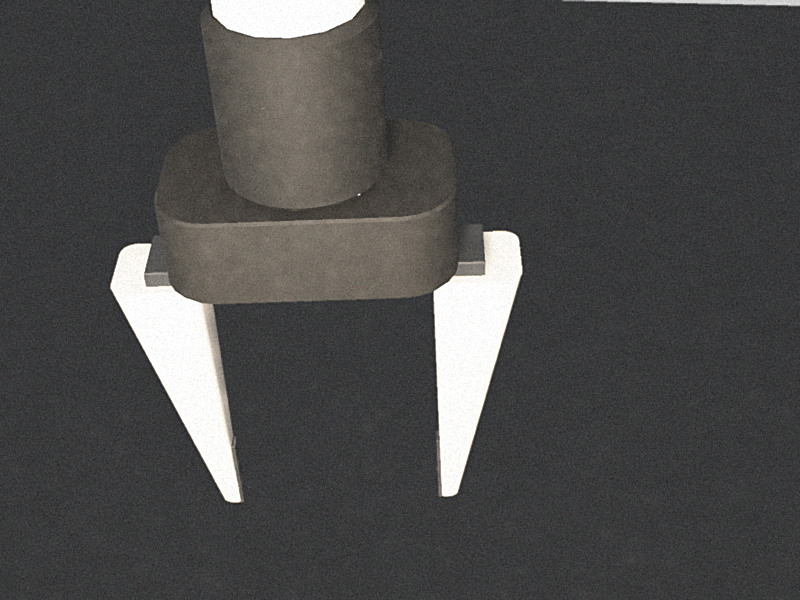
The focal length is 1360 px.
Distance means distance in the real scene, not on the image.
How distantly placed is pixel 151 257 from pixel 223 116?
0.072m

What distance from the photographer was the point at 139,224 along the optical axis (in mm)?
3105

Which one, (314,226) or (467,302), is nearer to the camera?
(314,226)

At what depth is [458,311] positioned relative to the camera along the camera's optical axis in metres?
0.462

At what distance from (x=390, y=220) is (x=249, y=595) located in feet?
5.504

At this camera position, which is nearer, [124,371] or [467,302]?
[467,302]

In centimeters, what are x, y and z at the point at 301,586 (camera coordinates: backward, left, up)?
(-203.1, 14.7, -42.9)

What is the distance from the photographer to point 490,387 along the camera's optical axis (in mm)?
2500

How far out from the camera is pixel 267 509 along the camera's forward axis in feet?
7.194

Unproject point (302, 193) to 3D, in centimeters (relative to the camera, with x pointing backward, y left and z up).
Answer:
(-41.5, 3.0, 3.3)

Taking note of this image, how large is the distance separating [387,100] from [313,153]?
3.404 meters

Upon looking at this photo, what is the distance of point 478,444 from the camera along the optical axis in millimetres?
2344

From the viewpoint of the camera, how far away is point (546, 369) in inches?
100.49

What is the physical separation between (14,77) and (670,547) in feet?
8.615

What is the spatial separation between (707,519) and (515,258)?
5.890 feet

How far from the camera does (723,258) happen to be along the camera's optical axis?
2936 mm

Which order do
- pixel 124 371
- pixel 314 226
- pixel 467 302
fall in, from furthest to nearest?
1. pixel 124 371
2. pixel 467 302
3. pixel 314 226

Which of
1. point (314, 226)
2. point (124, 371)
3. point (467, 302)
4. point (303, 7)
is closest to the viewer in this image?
point (303, 7)

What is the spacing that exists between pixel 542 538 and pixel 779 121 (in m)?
1.887

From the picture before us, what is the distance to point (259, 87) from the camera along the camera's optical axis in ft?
1.292

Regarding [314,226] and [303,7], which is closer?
[303,7]

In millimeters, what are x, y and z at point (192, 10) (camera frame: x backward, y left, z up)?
(-4504, 689, 961)

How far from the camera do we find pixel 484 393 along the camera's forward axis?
492mm
